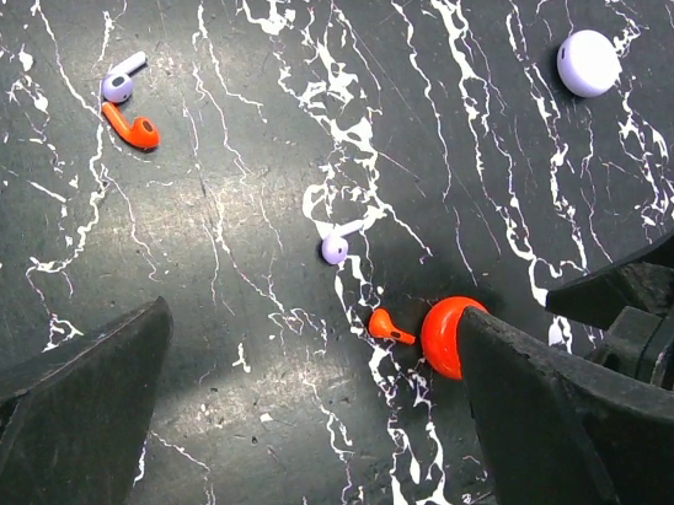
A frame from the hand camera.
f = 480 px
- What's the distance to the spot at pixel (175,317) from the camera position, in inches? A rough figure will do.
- 10 in
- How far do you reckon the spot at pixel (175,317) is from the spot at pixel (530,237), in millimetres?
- 243 mm
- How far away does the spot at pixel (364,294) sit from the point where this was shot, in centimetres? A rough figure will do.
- 29 cm
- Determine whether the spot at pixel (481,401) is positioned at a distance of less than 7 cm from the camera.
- No
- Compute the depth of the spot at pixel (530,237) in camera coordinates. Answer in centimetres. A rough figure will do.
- 34 cm
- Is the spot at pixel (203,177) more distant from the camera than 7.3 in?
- Yes
